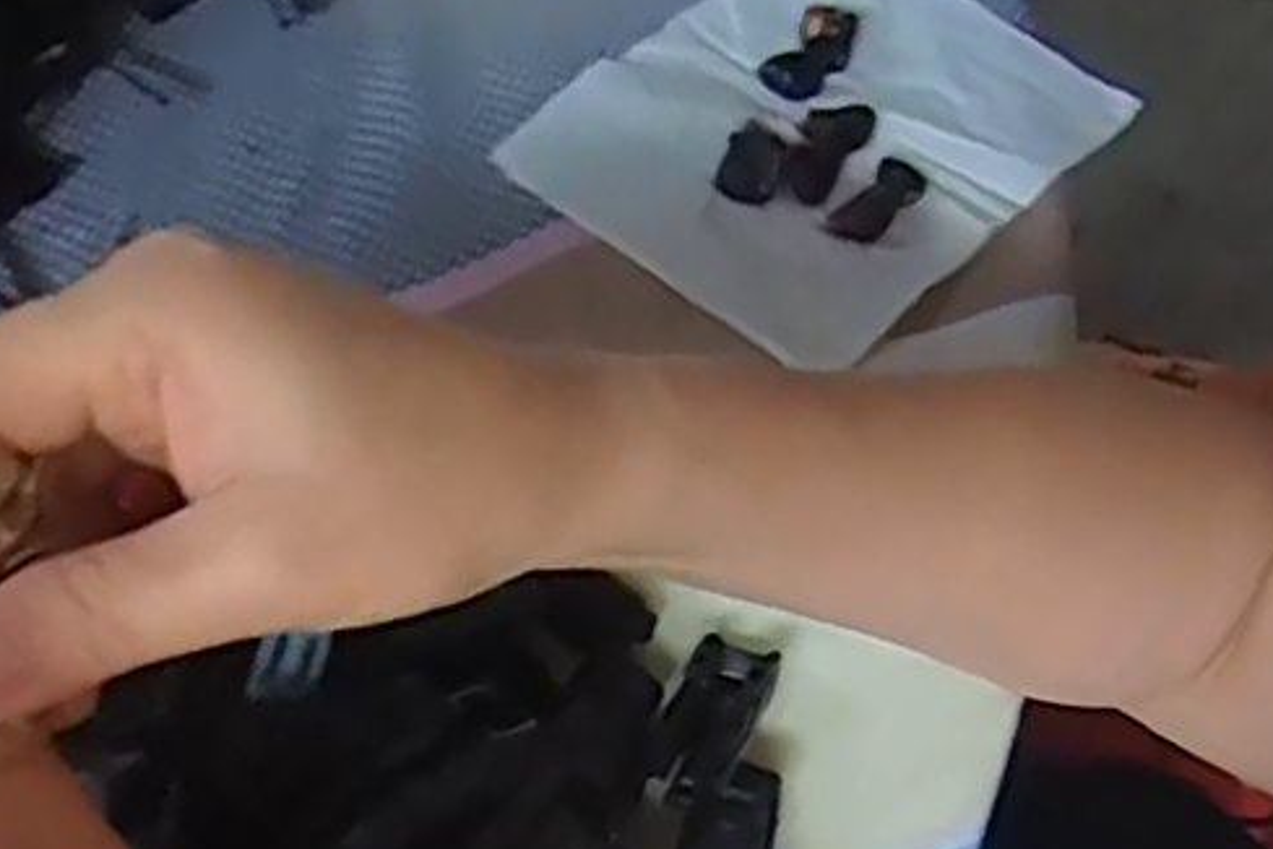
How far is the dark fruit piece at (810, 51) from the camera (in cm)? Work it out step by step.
Edges: (849, 8), (777, 96)
Physical span ≈ 3.6 cm
Span in pixels = sqrt((849 - 777)^2 + (96 - 8)^2) = 114 px
Focal length ≈ 1500 px
Depth = focal length * physical span / span in pixels = 1500 * 3.6 / 114 = 47.4 cm
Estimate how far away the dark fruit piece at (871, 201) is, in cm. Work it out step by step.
Edges: (913, 165), (841, 240)
Physical span ≈ 3.1 cm
Span in pixels = sqrt((913 - 841)^2 + (240 - 165)^2) = 104 px
Depth = focal length * physical span / span in pixels = 1500 * 3.1 / 104 = 44.7 cm
